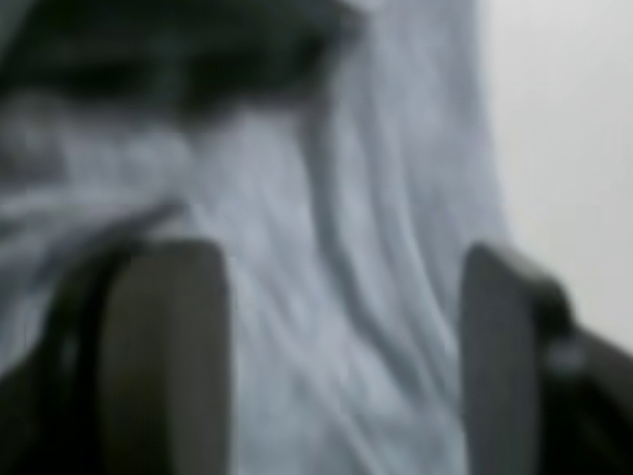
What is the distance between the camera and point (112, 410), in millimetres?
82

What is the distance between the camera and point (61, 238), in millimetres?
180

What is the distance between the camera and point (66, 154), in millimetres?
187

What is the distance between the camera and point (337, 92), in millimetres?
199

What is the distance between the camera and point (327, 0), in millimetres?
196

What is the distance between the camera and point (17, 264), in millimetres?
177

